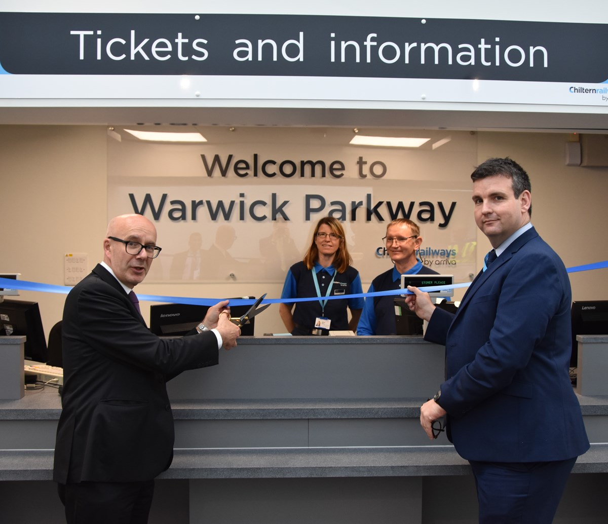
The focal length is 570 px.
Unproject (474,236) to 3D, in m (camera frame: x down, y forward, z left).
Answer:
(-0.24, 5.43, -1.64)

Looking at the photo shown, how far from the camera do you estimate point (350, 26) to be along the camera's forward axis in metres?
2.63

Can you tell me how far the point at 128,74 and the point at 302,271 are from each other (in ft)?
7.64

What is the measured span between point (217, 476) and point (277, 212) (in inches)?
125

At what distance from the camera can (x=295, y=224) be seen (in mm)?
5266

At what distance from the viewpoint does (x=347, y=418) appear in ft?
8.41

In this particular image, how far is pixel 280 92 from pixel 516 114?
1.14 metres

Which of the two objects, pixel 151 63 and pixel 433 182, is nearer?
pixel 151 63

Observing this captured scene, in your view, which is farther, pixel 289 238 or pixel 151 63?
pixel 289 238

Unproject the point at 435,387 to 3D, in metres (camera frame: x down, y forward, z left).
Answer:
(0.59, 2.65, -0.62)

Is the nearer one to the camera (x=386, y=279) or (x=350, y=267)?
(x=386, y=279)

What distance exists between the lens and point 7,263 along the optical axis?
17.1 feet

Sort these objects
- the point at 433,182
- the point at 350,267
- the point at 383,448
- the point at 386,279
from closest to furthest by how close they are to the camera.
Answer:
the point at 383,448 < the point at 386,279 < the point at 350,267 < the point at 433,182

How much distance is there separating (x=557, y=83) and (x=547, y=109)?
0.44 feet

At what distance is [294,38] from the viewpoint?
8.63ft

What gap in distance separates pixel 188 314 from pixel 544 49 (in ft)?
7.10

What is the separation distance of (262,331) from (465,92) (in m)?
3.20

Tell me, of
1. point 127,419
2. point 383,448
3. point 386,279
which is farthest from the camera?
point 386,279

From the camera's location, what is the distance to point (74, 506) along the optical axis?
2.01 meters

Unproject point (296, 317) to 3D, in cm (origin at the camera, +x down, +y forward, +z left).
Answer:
(44, 445, 6)

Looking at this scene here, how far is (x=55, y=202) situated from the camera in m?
5.20

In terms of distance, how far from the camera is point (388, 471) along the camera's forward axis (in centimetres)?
243

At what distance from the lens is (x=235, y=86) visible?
2619mm
